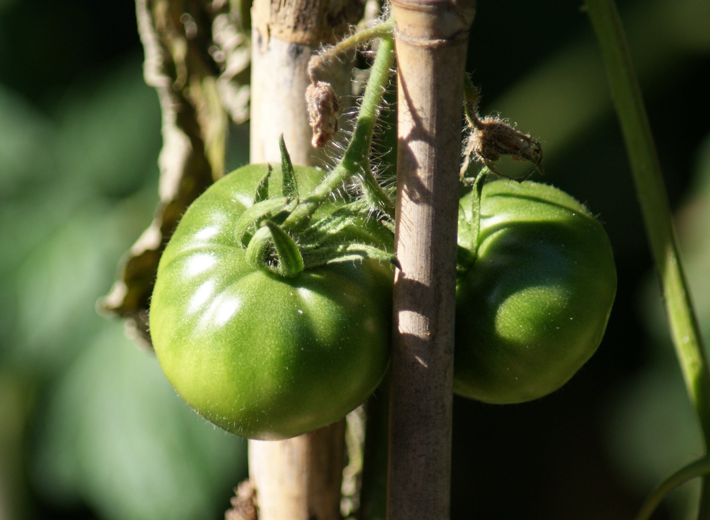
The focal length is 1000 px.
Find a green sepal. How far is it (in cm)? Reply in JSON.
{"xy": [347, 255], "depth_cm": 24.9}
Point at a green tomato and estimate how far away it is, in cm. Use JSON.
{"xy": [267, 322], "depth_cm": 24.5}
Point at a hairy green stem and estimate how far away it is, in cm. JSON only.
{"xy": [356, 142], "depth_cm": 24.4}
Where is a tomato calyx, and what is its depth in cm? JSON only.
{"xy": [306, 240], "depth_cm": 25.6}
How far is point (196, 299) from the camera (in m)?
0.254
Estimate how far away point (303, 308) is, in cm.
24.7
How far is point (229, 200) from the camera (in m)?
0.272
